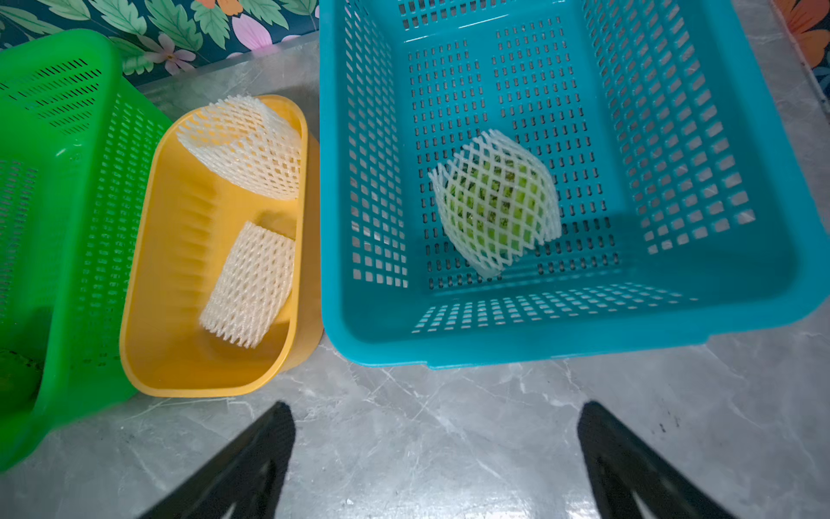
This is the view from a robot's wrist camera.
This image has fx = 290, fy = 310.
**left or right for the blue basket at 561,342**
Right.

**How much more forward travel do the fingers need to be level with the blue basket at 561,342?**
53 millimeters.

